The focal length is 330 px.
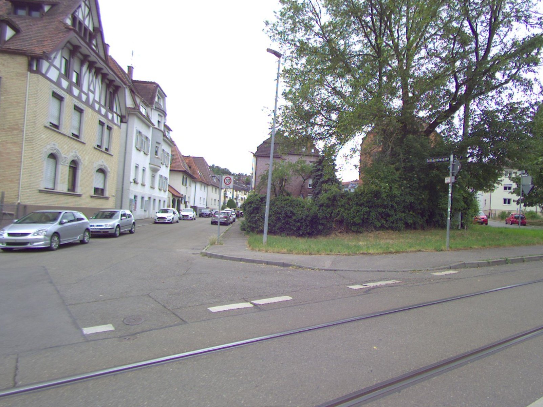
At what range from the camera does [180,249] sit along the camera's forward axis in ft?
43.2

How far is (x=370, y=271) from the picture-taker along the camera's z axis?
8175 millimetres

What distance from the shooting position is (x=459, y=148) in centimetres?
1733

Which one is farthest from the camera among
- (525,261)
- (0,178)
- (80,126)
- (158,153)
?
(158,153)

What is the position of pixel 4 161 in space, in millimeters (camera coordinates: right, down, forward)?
(-12878, -1932, 16242)

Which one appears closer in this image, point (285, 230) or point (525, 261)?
point (525, 261)

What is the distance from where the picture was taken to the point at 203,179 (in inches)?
2885

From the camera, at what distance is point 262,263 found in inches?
361

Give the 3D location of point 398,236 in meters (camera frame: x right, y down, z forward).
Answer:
(5.51, 1.36, 14.46)

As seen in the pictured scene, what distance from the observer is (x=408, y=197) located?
16.5 metres

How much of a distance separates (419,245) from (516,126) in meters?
8.32

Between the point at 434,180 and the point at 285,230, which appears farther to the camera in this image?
the point at 285,230

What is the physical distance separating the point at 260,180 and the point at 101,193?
33.5 m

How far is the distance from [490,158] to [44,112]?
22.2 m

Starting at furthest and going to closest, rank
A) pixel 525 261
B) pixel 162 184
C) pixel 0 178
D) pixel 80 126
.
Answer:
1. pixel 162 184
2. pixel 80 126
3. pixel 0 178
4. pixel 525 261

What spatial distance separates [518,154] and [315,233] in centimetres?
1097

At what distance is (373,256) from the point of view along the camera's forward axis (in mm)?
9919

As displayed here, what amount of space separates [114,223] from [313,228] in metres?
10.7

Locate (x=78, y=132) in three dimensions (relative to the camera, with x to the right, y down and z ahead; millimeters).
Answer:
(-12086, -4283, 21006)

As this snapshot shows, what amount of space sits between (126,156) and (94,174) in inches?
254

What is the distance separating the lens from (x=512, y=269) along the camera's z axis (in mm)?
8566

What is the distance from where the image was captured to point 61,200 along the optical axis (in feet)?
63.7

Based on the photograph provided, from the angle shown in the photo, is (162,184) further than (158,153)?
Yes
